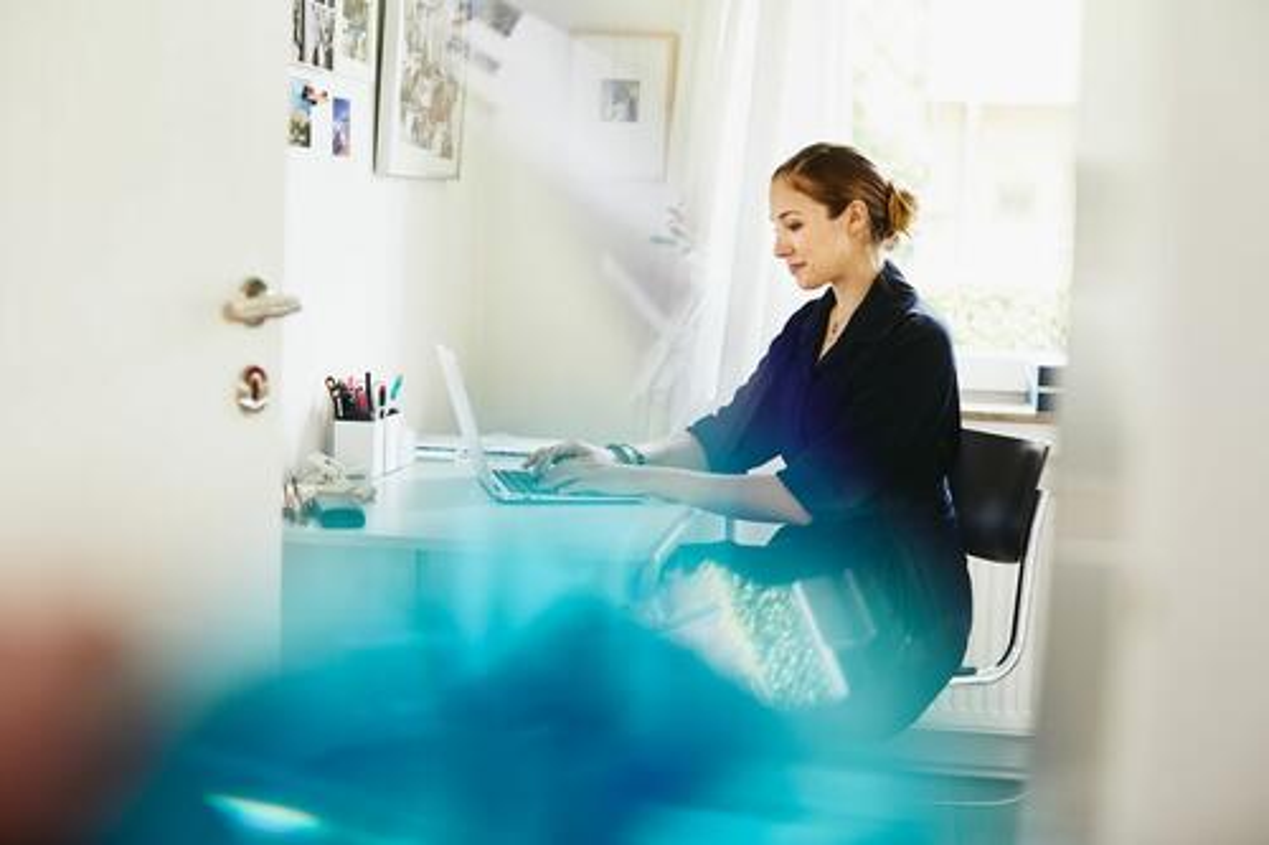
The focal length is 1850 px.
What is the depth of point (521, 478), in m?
2.658
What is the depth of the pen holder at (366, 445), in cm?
277.7
